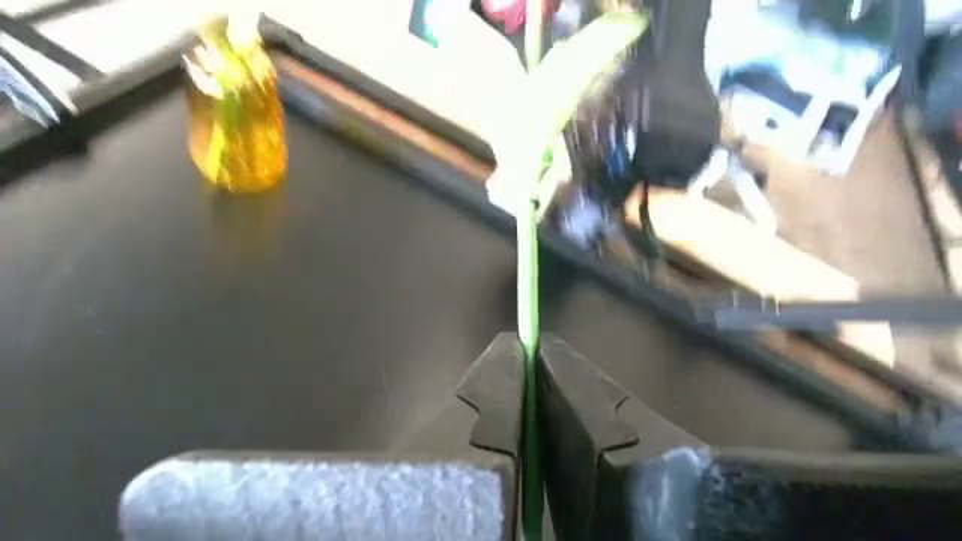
With the gripper opened to 3cm, will the yellow vase fit between the fingers?
=> No.
What is the real-world size of the yellow vase at its longest?
=> About 11.5cm.
How far off is the yellow vase from whoever took this picture?
=> About 34.1cm.
